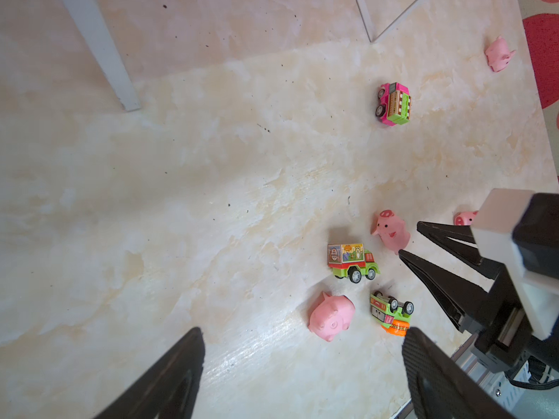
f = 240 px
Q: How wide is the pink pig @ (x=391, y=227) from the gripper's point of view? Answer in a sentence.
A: The real width of the pink pig @ (x=391, y=227) is roughly 44 mm.
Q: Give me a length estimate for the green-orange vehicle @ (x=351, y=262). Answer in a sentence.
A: The longest measurement of the green-orange vehicle @ (x=351, y=262) is around 51 mm.
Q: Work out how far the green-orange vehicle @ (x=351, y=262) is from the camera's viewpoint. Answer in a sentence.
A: The distance from the camera to the green-orange vehicle @ (x=351, y=262) is 243 mm.
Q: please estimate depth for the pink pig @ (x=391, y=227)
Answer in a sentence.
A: The z-distance from the camera to the pink pig @ (x=391, y=227) is 268 mm.
